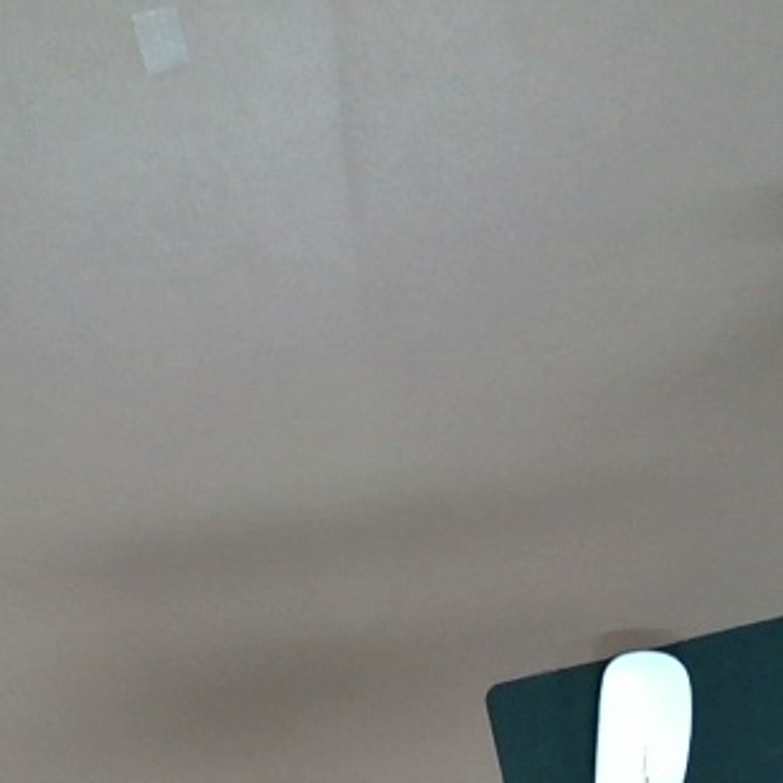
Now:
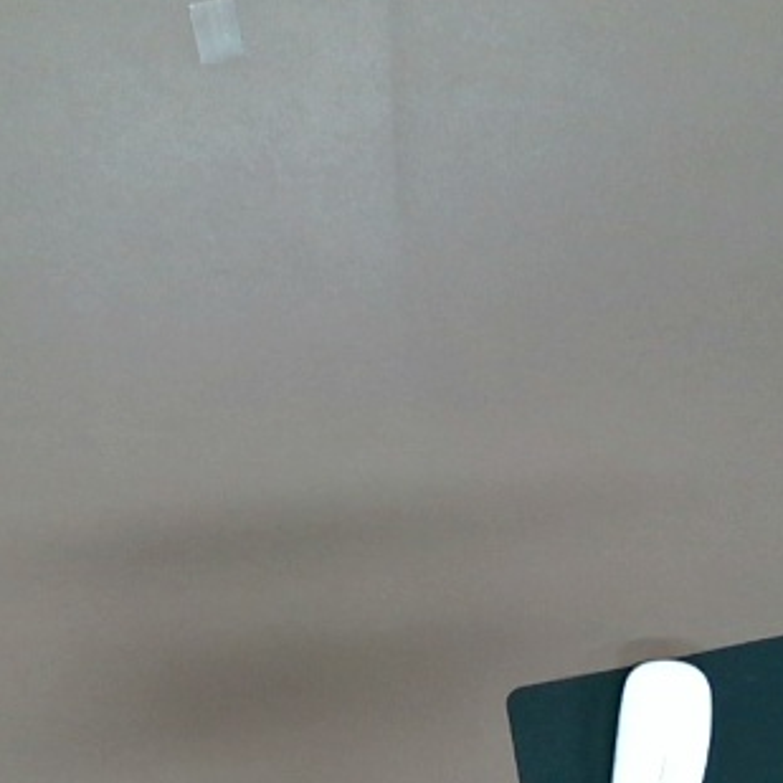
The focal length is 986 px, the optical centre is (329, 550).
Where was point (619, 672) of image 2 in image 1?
[597, 665]
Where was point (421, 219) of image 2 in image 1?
[375, 218]
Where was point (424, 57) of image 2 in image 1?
[370, 56]
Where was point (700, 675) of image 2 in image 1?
[679, 664]
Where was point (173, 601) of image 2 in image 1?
[147, 611]
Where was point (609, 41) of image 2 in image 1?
[555, 32]
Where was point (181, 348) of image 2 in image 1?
[141, 358]
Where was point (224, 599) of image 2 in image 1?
[197, 607]
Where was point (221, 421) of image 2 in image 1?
[185, 430]
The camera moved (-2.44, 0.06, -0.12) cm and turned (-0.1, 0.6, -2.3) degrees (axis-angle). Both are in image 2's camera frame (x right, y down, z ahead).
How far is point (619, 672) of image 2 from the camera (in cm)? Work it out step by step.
Same point in image 1: (597, 665)
Lens distortion: small
With the camera's turn undone = (597, 665) rotated by (0.1, -0.6, 2.3) degrees = (581, 673)
Shift in x = 581 - 619 = -38 px
Pixels from centre = 581 - 329 = 252 px
Depth = (focal length · move right - pixels from centre · move ahead) / shift = (986 · (-2.44) - 252 · (-0.12)) / (-38) = (-2405.84 - (-30.24)) / (-38) = -2375.6 / (-38) = 62.5 cm
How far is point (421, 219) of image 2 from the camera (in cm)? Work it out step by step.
Same point in image 1: (375, 218)
Lens distortion: small
With the camera's turn undone = (375, 218) rotated by (0.1, -0.6, 2.3) degrees = (378, 218)
Shift in x = 378 - 421 = -43 px
Pixels from centre = 378 - 329 = 49 px
Depth = (focal length · move right - pixels from centre · move ahead) / shift = (986 · (-2.44) - 49 · (-0.12)) / (-43) = (-2405.84 - (-5.88)) / (-43) = -2399.96 / (-43) = 55.8 cm
